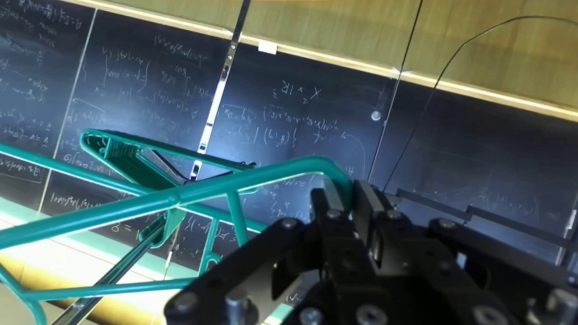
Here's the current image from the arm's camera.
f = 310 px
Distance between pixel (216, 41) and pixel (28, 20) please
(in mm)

About 1468 mm

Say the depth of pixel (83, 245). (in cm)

About 212.8 cm

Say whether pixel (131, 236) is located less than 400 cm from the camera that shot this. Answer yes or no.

Yes

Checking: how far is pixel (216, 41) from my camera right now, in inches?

About 79.6 in

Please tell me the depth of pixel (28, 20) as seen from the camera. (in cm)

About 226.0 cm

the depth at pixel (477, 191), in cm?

About 174.2 cm

